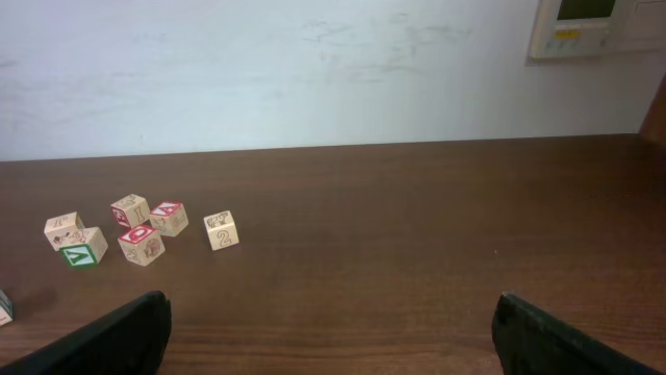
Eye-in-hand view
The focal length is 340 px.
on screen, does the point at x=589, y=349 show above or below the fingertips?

below

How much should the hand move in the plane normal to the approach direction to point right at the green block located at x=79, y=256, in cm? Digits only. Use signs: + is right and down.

-27.3, 14.9

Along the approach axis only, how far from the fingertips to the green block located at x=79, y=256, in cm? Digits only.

22.4

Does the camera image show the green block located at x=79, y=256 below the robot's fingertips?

no

